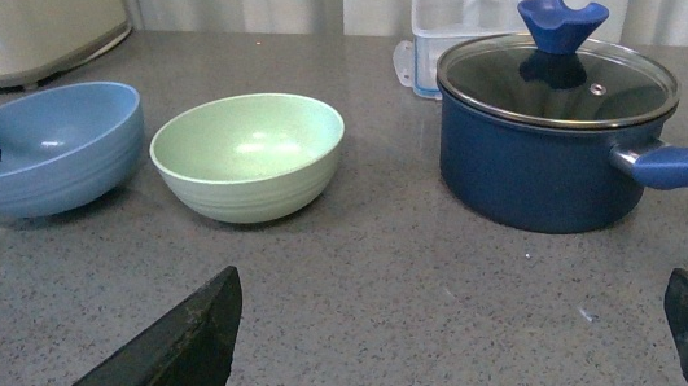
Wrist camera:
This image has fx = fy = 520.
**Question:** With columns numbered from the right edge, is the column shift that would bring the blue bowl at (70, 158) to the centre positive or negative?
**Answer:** Negative

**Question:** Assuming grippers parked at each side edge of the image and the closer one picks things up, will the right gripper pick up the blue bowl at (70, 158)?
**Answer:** No

